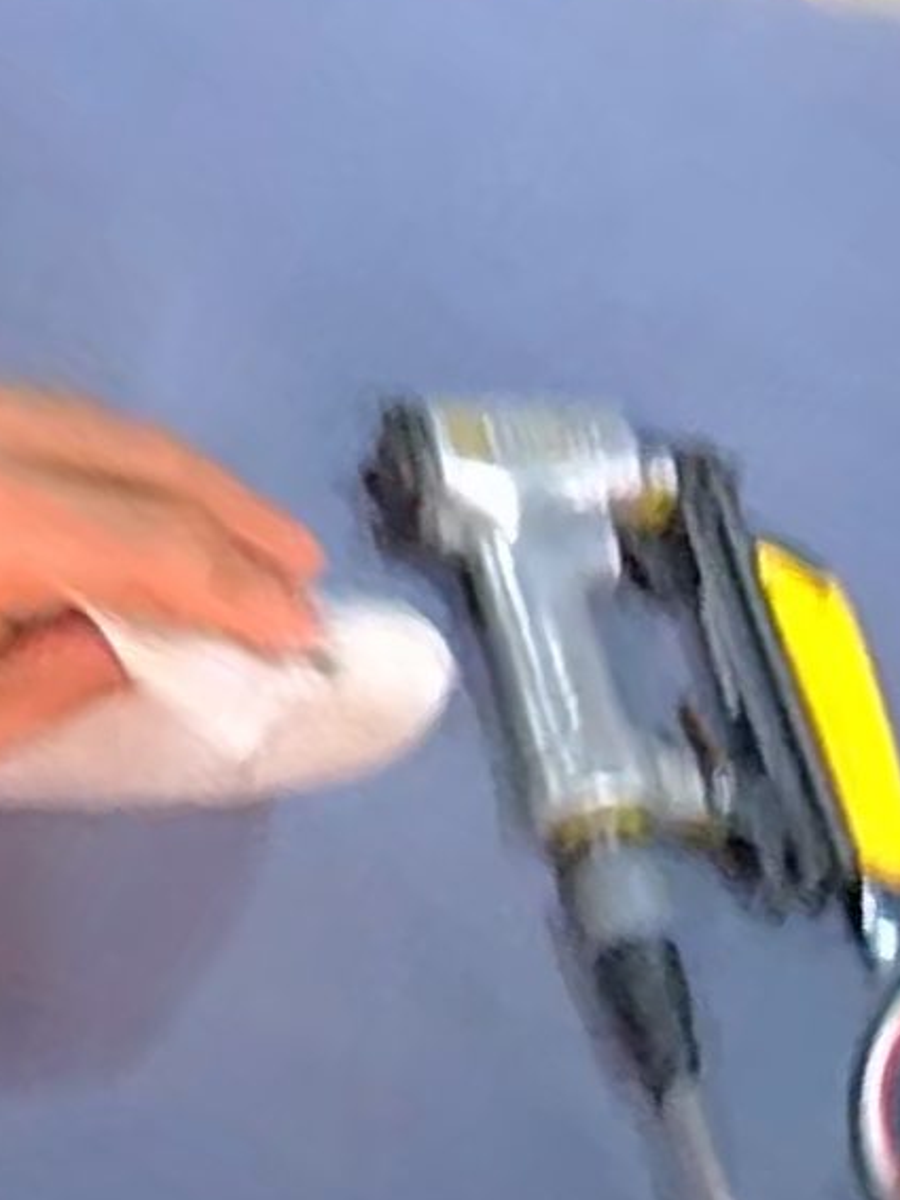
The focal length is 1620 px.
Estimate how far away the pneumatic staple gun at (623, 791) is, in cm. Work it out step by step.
Edges: (384, 406), (695, 1080)
Physical size ≈ 24.7 cm
Apparent size = √((695 - 384)² + (1080 - 406)²) = 742 px
Distance = focal length × physical size / apparent size = 1620 × 24.7 / 742 = 53.9 cm
